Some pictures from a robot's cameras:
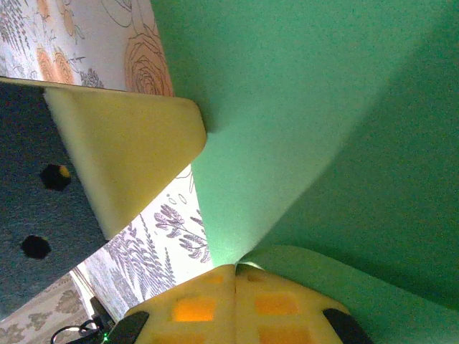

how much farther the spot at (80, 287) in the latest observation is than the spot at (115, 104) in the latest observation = 53.8 cm.
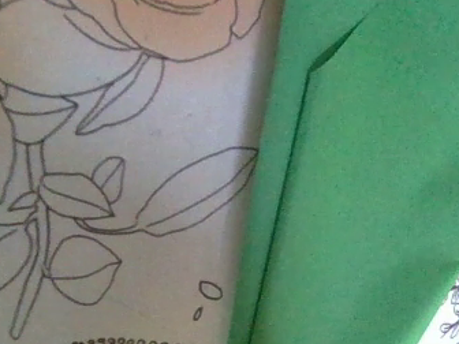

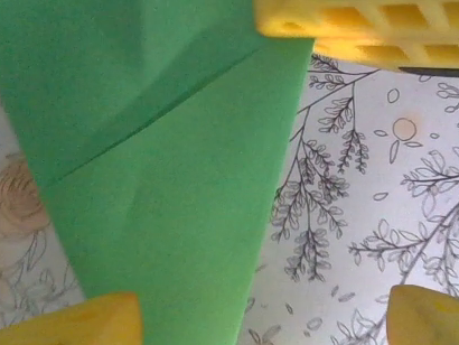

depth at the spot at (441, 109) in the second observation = 8.9 cm.
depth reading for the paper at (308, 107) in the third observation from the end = 6.2 cm.
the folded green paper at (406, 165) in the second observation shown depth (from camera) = 8.9 cm.
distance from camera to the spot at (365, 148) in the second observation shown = 8.5 cm.
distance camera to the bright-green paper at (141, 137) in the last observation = 12.0 cm.
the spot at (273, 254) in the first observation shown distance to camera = 8.5 cm.
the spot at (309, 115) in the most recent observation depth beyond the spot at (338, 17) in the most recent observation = 8.4 cm.
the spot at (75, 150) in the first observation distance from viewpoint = 5.8 cm.
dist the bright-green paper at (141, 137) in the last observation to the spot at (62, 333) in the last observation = 5.7 cm.
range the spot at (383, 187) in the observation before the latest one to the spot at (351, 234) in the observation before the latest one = 0.9 cm.
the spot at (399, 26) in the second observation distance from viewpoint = 8.3 cm.
